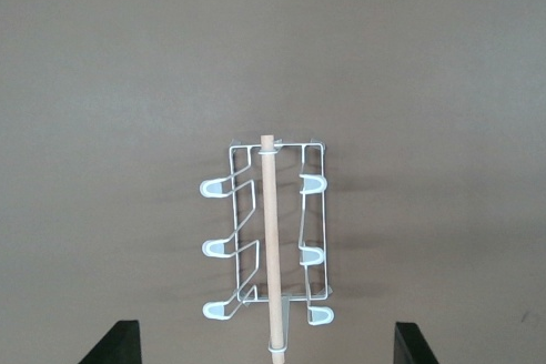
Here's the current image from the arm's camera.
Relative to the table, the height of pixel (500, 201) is 0 mm.
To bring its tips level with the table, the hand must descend 459 mm.
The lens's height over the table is 615 mm.
